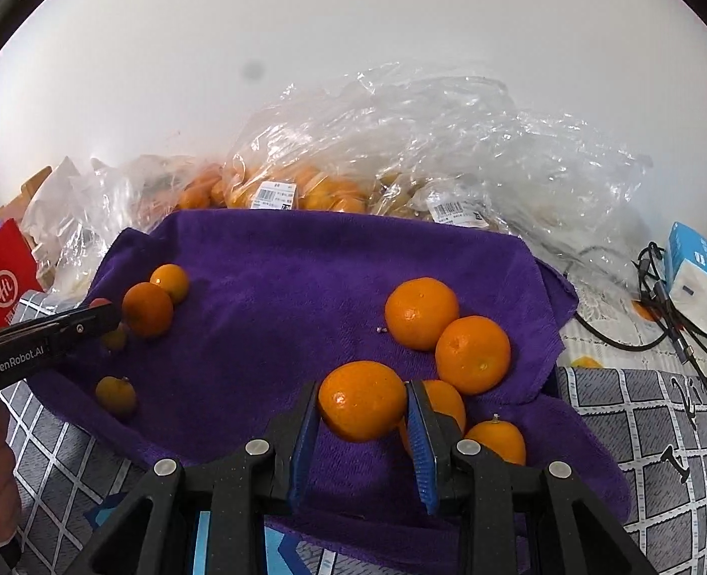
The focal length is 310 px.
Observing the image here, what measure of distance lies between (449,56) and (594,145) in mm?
174

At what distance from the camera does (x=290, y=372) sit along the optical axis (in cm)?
16.9

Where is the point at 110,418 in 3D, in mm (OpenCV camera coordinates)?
(-124, 63, 110)

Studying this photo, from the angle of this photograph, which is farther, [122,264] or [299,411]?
[122,264]

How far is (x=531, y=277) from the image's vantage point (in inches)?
7.01

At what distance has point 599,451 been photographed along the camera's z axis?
8.8cm

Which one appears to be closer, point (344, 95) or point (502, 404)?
point (502, 404)

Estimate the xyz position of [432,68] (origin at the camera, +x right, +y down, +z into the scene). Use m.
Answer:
(0.082, -0.238, 0.266)

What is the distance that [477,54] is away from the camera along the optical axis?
0.790 ft

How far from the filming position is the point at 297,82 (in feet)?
1.03

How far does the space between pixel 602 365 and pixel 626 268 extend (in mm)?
145

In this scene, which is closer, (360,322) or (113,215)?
(360,322)

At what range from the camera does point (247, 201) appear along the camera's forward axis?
1.026 feet

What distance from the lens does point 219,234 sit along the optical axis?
0.862 feet

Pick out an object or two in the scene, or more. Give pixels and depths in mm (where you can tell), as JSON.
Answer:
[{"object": "purple towel", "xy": [307, 279], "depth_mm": 229}, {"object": "orange mandarin", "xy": [362, 400], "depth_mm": 98}, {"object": "blue-white box", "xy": [698, 279]}, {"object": "red box", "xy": [5, 279]}]

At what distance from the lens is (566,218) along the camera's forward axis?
0.809 ft

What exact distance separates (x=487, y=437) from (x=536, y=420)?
33mm

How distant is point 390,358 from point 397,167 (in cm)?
19.9
